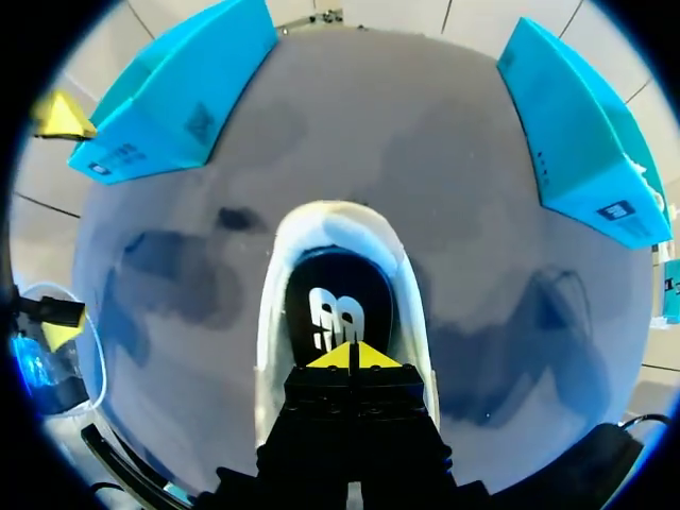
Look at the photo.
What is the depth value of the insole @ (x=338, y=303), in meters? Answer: approximately 0.111 m
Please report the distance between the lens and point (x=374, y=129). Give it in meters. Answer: approximately 0.208 m
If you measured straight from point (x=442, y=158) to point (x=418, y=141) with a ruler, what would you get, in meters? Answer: approximately 0.031 m
